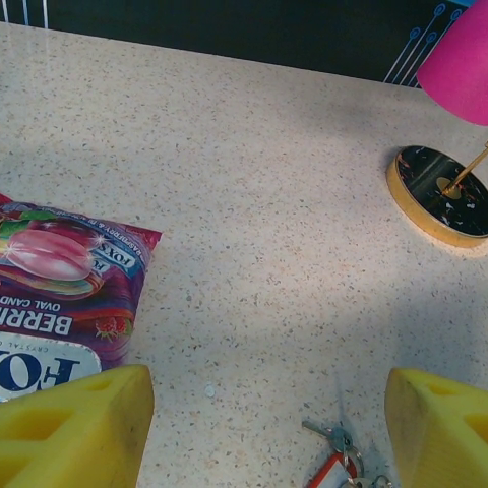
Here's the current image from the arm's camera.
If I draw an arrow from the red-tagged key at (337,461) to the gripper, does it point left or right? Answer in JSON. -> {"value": "left"}
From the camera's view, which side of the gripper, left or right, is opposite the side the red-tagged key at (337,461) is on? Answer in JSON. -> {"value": "left"}
